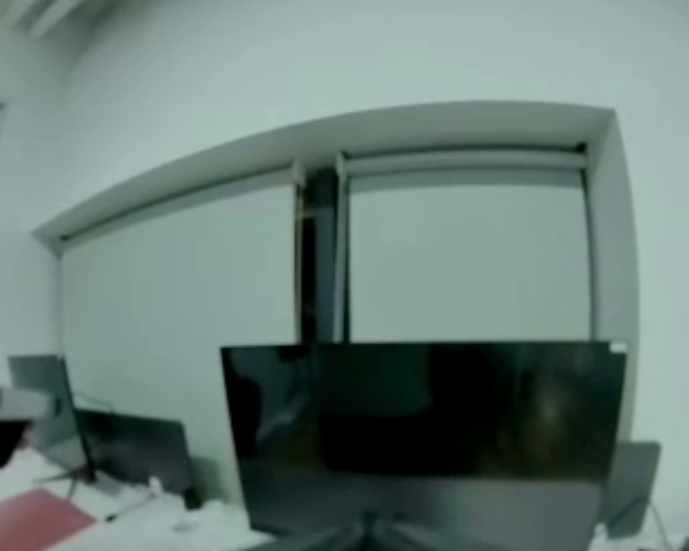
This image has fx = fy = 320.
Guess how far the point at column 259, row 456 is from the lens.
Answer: About 47.6cm from the camera.
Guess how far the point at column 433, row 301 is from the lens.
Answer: About 86.6cm from the camera.
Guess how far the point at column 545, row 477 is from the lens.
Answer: About 33.5cm from the camera.
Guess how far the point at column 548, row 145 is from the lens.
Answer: About 83.6cm from the camera.
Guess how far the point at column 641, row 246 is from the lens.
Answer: About 56.6cm from the camera.
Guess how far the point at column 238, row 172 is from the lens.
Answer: About 105.7cm from the camera.
